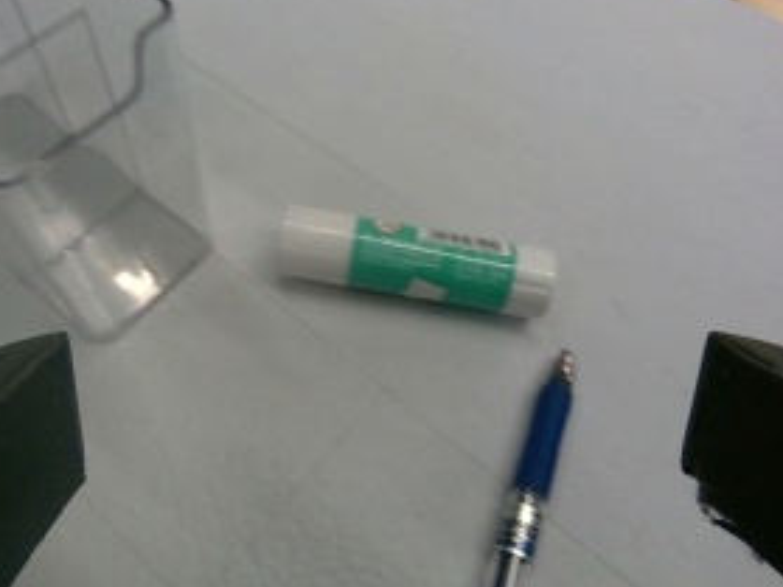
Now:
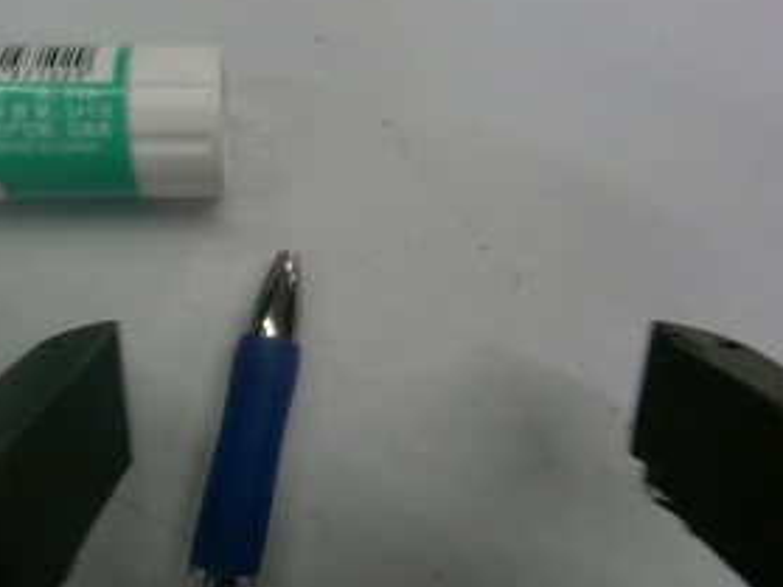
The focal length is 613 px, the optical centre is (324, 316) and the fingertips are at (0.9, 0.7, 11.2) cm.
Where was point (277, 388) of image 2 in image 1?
[561, 411]
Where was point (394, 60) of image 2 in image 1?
[619, 271]
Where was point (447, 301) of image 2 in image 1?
[647, 394]
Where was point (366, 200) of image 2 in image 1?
[603, 335]
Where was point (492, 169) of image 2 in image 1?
[670, 332]
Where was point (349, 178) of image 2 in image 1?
[594, 323]
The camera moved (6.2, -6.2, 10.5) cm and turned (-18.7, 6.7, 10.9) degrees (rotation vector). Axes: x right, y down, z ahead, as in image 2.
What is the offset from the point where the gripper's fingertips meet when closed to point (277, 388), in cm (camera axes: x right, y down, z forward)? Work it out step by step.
In image 1: (561, 411)
Lens distortion: small
Corrected for the turn = (561, 411) rotated by (18.7, -6.7, -10.9) degrees = (479, 171)
Shift in y = 171 - 388 = -217 px
Pixels from centre = 171 - 316 = -145 px
Depth = (focal length * move down - pixels from centre * move ahead) / shift = (613 * (-6.2) - (-145) * 10.5) / (-217) = (-3800.6 - (-1522.5)) / (-217) = -2278.1 / (-217) = 10.5 cm
Right of the camera = (x - centre x) * depth / focal length = (277 - 324) * 10.5 / 613 = -0.8 cm
Down from the camera = (y - centre y) * depth / focal length = (388 - 316) * 10.5 / 613 = 1.2 cm
Offset = (right, down, depth) - fingertips = (-0.8, 1.2, 10.5) - (0.9, 0.7, 11.2) = (-1.7, 0.5, -0.7) cm
Between the fingers? yes
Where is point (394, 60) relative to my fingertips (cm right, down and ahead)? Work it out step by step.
In image 1: (619, 271)
Lens distortion: small
Corrected for the turn = (619, 271) rotated by (18.7, -6.7, -10.9) degrees = (524, 13)
Shift in x = 524 - 394 = 130 px
Pixels from centre = 524 - 324 = 200 px
Depth = (focal length * move right - pixels from centre * move ahead) / shift = (613 * 6.2 - 200 * 10.5) / 130 = (3800.6 - 2100) / 130 = 1700.6 / 130 = 13.1 cm
Right of the camera = (x - centre x) * depth / focal length = (394 - 324) * 13.1 / 613 = 1.5 cm
Down from the camera = (y - centre y) * depth / focal length = (60 - 316) * 13.1 / 613 = -5.5 cm
Offset = (right, down, depth) - fingertips = (1.5, -5.5, 13.1) - (0.9, 0.7, 11.2) = (0.6, -6.2, 1.9) cm
Between the fingers? no
